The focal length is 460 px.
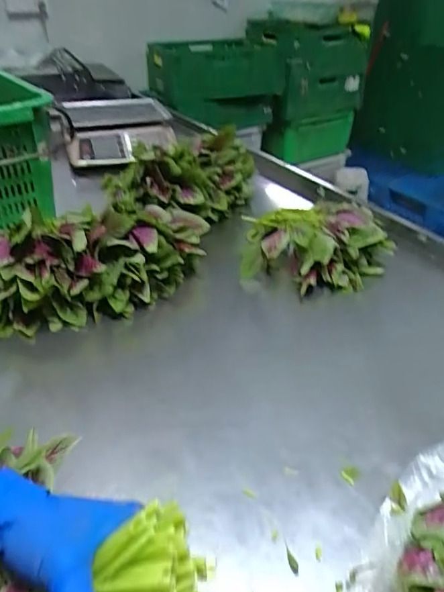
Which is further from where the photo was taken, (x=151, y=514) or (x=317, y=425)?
(x=317, y=425)

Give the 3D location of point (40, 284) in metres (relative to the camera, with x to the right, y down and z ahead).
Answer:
(-0.287, -0.019, 0.725)

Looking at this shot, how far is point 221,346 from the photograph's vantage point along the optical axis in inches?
29.37

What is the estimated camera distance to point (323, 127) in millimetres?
2501

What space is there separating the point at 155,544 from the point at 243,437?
0.372 meters

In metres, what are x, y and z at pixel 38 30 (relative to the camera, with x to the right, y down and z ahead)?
(-0.641, -0.928, 1.606)

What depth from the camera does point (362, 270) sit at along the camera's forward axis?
36.62 inches

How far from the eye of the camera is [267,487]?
568 mm

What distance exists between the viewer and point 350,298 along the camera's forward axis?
0.880 meters

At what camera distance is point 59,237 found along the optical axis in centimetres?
77.5

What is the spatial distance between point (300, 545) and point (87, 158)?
111.1 centimetres

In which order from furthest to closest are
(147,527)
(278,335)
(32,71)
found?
(32,71) → (278,335) → (147,527)

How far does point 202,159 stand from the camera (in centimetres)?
109.2

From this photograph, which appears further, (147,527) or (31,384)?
(31,384)

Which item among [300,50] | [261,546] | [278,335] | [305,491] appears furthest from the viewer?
[300,50]

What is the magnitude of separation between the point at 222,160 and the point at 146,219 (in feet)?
1.222

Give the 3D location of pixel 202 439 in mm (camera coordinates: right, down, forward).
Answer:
(-26, 190, 610)

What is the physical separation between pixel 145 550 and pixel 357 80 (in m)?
2.675

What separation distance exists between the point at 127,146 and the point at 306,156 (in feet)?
5.713

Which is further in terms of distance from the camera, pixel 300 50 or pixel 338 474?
pixel 300 50

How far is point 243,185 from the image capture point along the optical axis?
1142 millimetres

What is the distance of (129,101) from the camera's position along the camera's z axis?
4.611 ft

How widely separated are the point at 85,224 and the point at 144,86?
1179mm
